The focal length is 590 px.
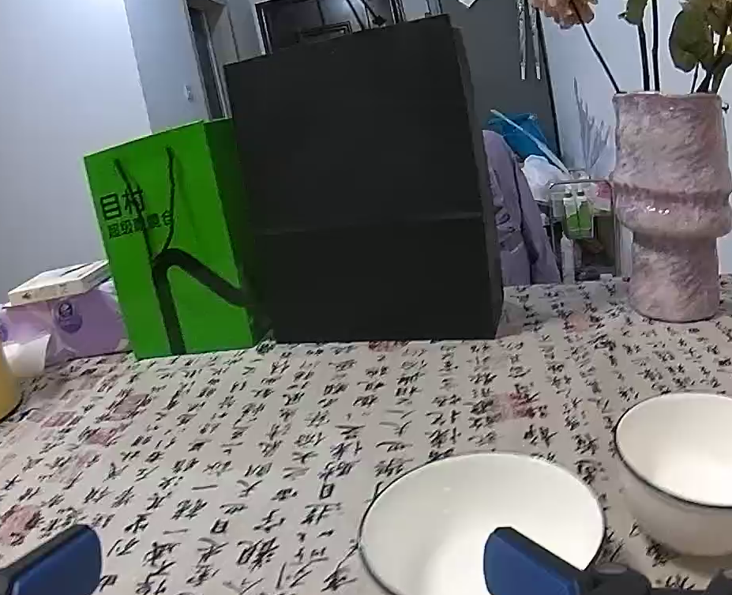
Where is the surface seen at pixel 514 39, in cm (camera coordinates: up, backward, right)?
(141.1, -291.1, 82.4)

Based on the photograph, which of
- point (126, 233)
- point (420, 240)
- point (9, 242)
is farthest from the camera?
point (9, 242)

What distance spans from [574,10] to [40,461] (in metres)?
0.74

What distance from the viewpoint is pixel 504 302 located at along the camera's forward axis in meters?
0.72

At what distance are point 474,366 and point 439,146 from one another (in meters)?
0.22

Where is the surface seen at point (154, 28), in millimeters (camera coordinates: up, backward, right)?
(1590, -2968, -1140)

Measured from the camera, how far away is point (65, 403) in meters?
0.63

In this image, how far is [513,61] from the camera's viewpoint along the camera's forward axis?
295.1cm

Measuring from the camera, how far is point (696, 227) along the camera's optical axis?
54.2cm

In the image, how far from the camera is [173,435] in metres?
0.51

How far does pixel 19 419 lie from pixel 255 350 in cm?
30.1

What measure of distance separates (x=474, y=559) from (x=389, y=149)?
16.23 inches

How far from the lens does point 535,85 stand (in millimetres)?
2973

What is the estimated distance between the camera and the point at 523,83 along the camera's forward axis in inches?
117.25

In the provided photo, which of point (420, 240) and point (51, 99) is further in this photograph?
point (51, 99)

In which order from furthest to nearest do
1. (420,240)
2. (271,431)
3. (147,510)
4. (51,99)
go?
(51,99) > (420,240) > (271,431) > (147,510)

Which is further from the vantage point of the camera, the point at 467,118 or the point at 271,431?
the point at 467,118

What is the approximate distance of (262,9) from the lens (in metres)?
4.66

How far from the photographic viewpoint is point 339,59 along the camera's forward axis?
574mm

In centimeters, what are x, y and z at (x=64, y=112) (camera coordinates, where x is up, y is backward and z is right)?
(108.1, -282.7, -160.4)

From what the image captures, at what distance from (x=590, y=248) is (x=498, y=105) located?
49.14 inches

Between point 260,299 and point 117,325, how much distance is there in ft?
0.70

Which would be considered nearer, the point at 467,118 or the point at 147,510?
the point at 147,510
